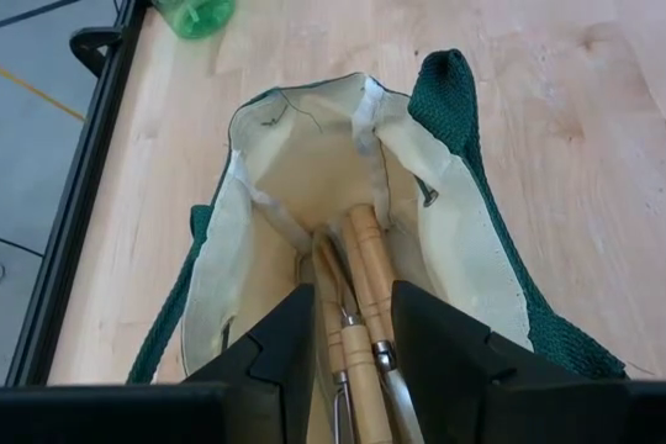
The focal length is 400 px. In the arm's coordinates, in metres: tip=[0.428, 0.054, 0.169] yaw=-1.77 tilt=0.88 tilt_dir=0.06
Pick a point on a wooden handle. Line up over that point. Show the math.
Wooden handle: pixel (360, 364)
Going straight down, the gripper lands at: (410, 376)
Gap right in the image: about -0.027 m
Gap up in the image: about 0.005 m
Image right, in the arm's axes = (cos(yaw), sin(yaw)) = (cos(-1.77), sin(-1.77)) = (-0.198, -0.980)
Image up, in the arm's axes = (-sin(yaw), cos(yaw)) = (0.980, -0.198)
Move = gap right * image right + gap up * image up = -0.027 * (-0.198, -0.980) + 0.005 * (0.980, -0.198) = (0.010, 0.025) m
New position = tip + move = (0.428, 0.054) + (0.010, 0.025) = (0.438, 0.079) m
Length of the move = sqrt(0.010^2 + 0.025^2) = 0.027 m
Lined up before moving (within 0.02 m)? 0.027 >= 0.02, so no
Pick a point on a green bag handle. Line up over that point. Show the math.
Green bag handle: pixel (442, 105)
Going straight down, the gripper lands at: (410, 376)
Gap right in the image: about 0.035 m
Gap up in the image: about 0.083 m
Image right, in the arm's axes = (cos(yaw), sin(yaw)) = (cos(-1.77), sin(-1.77)) = (-0.198, -0.980)
Image up, in the arm's axes = (-sin(yaw), cos(yaw)) = (0.980, -0.198)
Move = gap right * image right + gap up * image up = 0.035 * (-0.198, -0.980) + 0.083 * (0.980, -0.198) = (0.074, -0.051) m
New position = tip + move = (0.428, 0.054) + (0.074, -0.051) = (0.502, 0.003) m
Length of the move = sqrt(0.074^2 + (-0.051)^2) = 0.090 m
Lined up before moving (within 0.02 m)? 0.090 >= 0.02, so no
